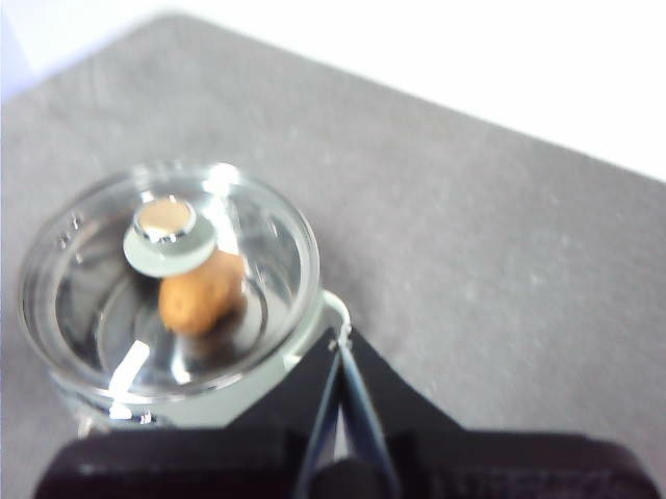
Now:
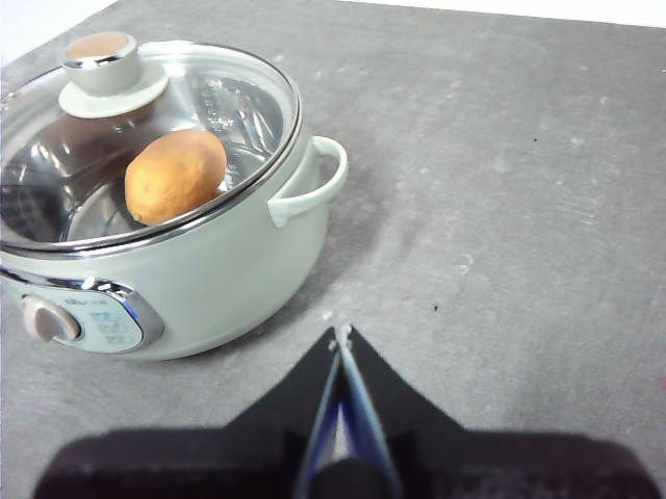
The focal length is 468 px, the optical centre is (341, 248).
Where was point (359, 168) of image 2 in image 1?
[354, 276]
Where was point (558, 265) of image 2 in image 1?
[502, 403]
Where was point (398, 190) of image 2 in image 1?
[384, 304]
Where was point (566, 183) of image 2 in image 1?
[521, 322]
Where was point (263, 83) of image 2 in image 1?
[288, 226]
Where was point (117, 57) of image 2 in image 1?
[182, 233]
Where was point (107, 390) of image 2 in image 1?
hidden
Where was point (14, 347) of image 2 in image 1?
[40, 414]
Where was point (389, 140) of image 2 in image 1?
[382, 247]
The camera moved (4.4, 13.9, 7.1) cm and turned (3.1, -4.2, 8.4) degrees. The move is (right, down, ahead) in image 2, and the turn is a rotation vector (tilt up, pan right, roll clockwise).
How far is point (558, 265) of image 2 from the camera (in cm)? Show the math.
Same point in image 1: (502, 403)
Lens distortion: small
Corrected for the turn = (502, 403) rotated by (-3.1, 4.2, -8.4) degrees = (569, 408)
Disparity in y = 408 - 265 = 143 px
Pixels from centre = 408 - 248 = 160 px
Depth = (focal length * move down - pixels from centre * move ahead) / disparity = (468 * 13.9 - 160 * 7.1) / 143 = (6505.2 - 1136) / 143 = 5369.2 / 143 = 37.5 cm
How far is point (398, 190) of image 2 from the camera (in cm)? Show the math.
Same point in image 1: (384, 304)
Lens distortion: small
Corrected for the turn = (384, 304) rotated by (-3.1, 4.2, -8.4) degrees = (429, 321)
Disparity in y = 321 - 190 = 131 px
Pixels from centre = 321 - 248 = 73 px
Depth = (focal length * move down - pixels from centre * move ahead) / disparity = (468 * 13.9 - 73 * 7.1) / 131 = (6505.2 - 518.3) / 131 = 5986.9 / 131 = 45.7 cm
